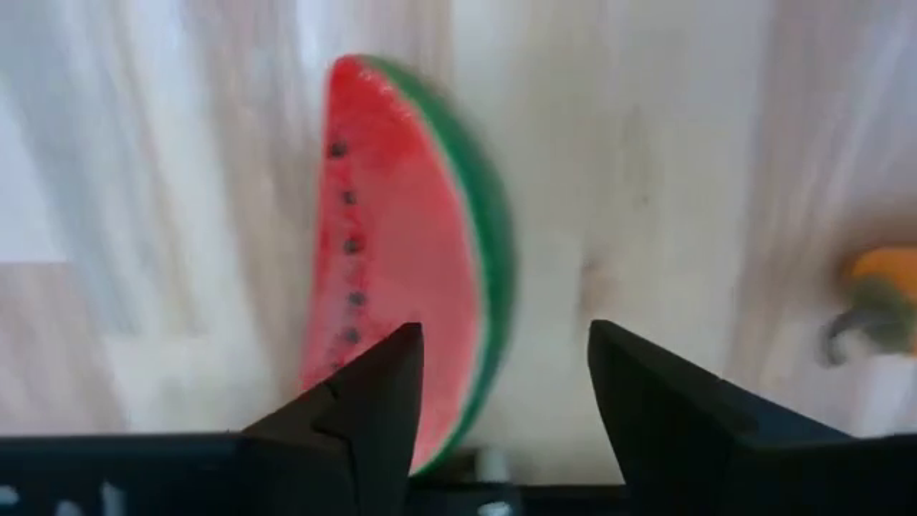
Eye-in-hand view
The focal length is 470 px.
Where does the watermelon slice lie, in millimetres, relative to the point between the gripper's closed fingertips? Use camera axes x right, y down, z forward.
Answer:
(-26, -19, 36)
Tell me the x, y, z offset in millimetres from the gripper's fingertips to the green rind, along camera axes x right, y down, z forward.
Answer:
(-8, -49, 34)
